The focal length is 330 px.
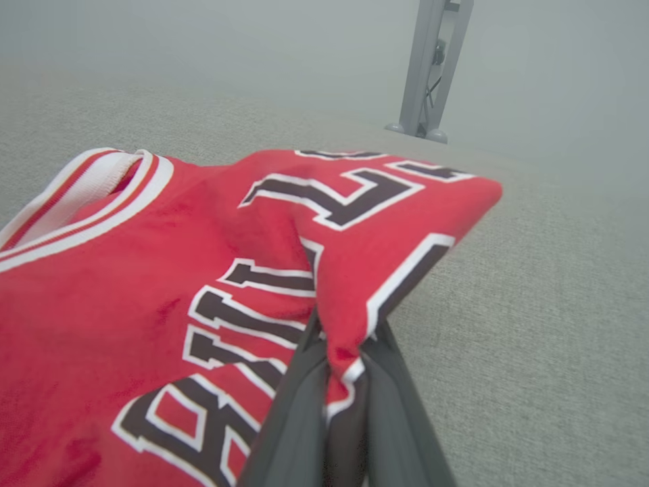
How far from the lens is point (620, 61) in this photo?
1.415ft

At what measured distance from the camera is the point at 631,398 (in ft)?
0.472

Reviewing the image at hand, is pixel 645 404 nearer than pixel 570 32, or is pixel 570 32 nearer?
pixel 645 404

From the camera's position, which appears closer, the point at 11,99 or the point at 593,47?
the point at 11,99

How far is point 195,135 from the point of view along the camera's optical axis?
28.8 cm

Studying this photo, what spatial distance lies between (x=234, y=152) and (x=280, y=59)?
1.373 ft

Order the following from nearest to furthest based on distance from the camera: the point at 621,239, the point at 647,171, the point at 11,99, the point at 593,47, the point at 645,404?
1. the point at 645,404
2. the point at 621,239
3. the point at 11,99
4. the point at 593,47
5. the point at 647,171

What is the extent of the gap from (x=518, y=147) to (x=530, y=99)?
78 millimetres

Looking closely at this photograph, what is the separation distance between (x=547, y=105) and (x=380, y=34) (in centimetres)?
27.7

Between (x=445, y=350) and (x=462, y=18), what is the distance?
20.06 inches

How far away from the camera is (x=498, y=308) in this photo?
175mm

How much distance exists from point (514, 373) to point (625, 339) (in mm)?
76

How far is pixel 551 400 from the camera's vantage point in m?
0.142

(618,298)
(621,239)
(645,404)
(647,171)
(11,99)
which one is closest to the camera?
(645,404)

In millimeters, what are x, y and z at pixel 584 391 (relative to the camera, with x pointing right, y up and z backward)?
(124, -71, -145)

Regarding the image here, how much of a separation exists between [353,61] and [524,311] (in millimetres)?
518

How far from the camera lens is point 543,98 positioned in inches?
19.58

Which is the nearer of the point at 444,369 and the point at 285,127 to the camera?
the point at 444,369

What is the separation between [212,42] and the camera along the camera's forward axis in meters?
0.630

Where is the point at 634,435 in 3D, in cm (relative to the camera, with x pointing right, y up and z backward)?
(14.0, -8.7, -13.2)

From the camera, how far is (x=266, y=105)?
35.1 centimetres

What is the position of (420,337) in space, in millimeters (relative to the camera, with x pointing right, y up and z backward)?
(47, -47, -161)

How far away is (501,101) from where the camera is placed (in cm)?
52.5
